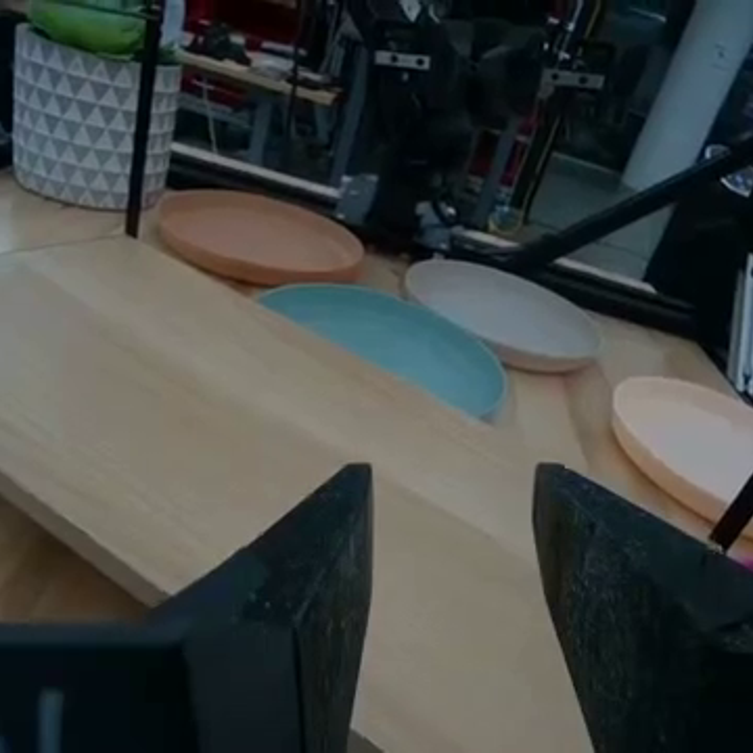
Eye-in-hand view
If the jaws kept going straight ahead, would they pass within 4.2 centimetres of the light blue plate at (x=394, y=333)? No
Work out how far the light blue plate is from the camera's viewpoint. Round it. Roughly 54 centimetres.
